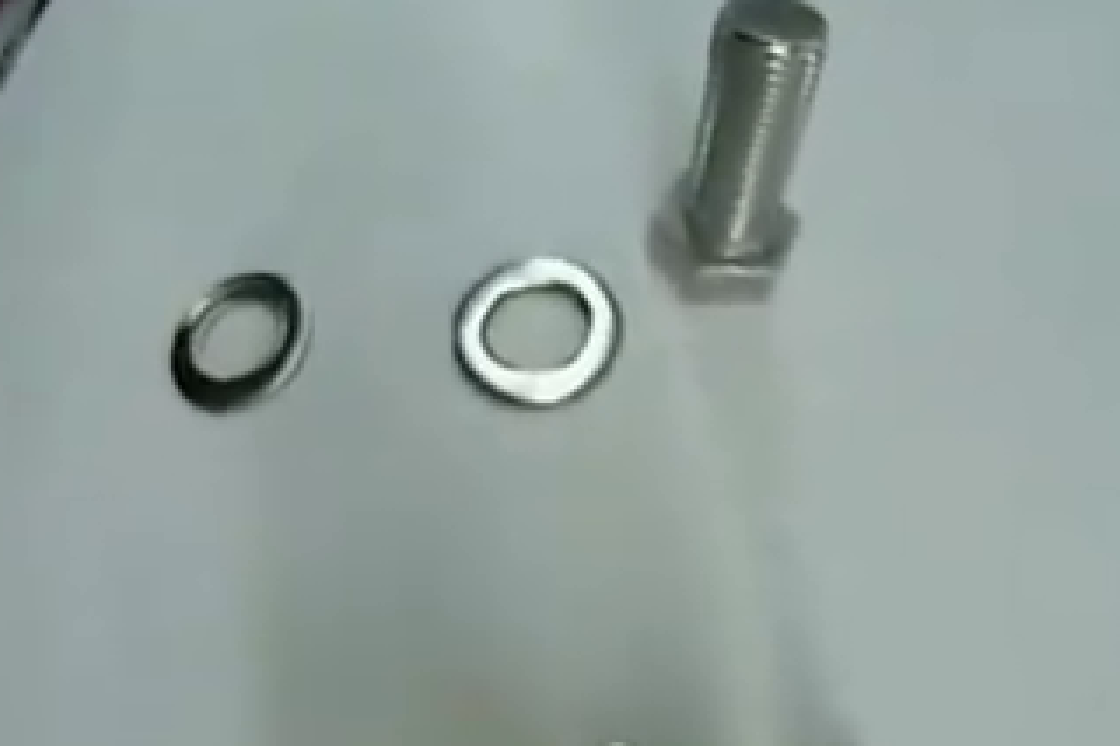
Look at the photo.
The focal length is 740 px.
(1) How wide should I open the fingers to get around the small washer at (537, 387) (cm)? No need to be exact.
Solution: ~3 centimetres
